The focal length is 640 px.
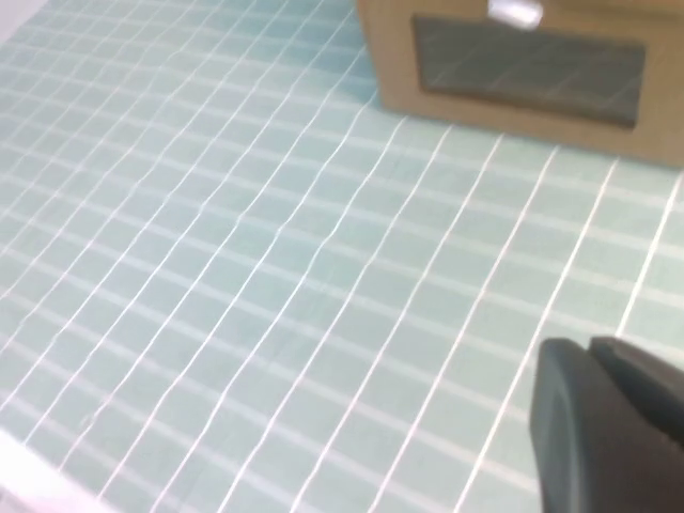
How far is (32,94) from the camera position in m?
0.862

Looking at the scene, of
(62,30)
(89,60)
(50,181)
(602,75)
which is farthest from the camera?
(62,30)

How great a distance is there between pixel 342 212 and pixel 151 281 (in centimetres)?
18.8

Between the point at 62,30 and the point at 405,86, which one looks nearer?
the point at 405,86

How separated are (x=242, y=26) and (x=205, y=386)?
19.34 inches

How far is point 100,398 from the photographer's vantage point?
53.5cm

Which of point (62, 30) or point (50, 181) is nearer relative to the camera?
point (50, 181)

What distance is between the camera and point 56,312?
24.03 inches

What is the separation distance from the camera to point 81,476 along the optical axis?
496 mm

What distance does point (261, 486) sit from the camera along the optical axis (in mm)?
446

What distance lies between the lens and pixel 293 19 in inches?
30.64

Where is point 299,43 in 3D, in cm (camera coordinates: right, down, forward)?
(-3.9, -25.4, 74.5)

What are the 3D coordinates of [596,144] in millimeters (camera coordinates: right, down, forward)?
(209, -95, 518)

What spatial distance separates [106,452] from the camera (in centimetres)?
50.1

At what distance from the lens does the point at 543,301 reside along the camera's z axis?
1.520 ft

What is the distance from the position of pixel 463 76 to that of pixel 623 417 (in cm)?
50.4

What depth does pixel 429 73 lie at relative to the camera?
0.558 m

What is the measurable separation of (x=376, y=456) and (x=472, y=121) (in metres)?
0.307

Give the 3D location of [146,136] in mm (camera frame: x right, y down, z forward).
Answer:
(-209, -144, 730)

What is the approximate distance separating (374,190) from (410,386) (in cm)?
19.5

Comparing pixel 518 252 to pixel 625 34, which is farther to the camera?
pixel 518 252

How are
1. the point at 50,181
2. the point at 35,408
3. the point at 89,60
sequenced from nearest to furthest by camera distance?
the point at 35,408
the point at 50,181
the point at 89,60

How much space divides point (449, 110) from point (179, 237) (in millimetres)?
278
